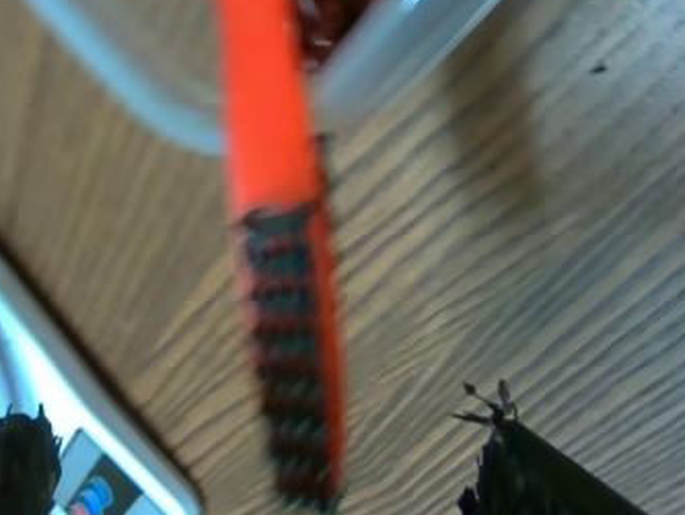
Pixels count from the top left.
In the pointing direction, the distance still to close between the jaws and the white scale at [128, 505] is 5 inches.
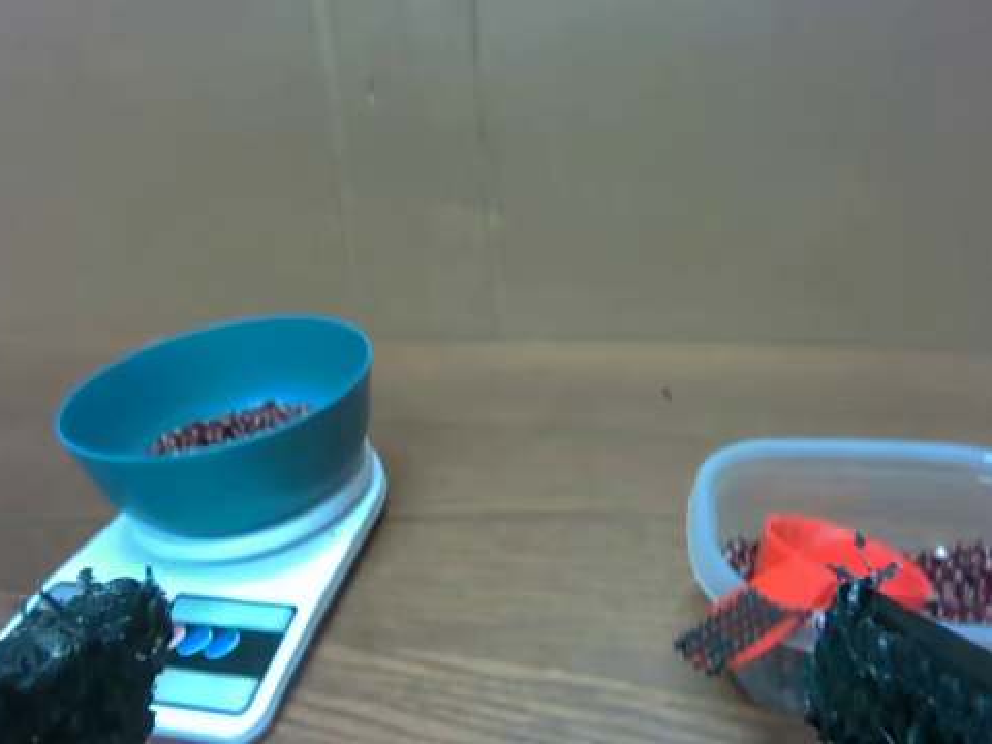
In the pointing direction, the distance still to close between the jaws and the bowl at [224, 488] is 8 inches.
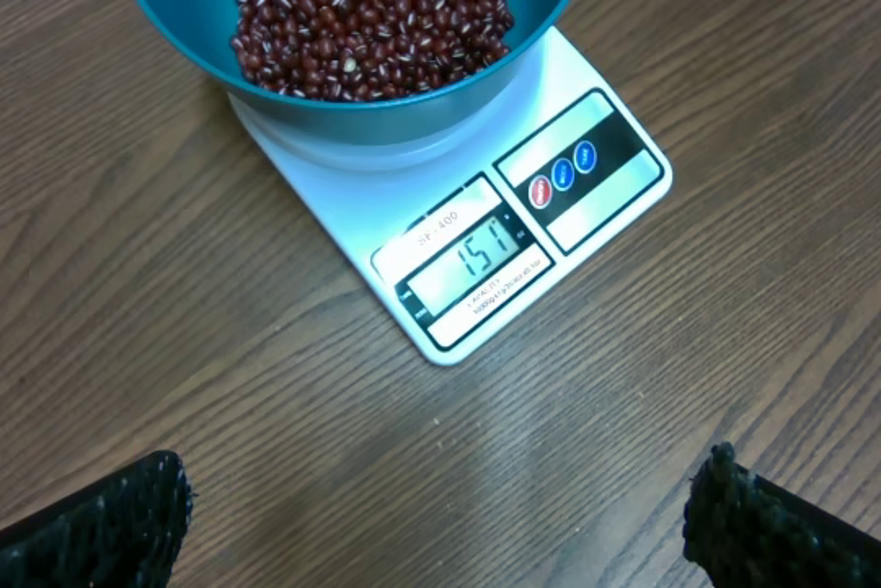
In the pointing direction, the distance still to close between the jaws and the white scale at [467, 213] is 7 inches.
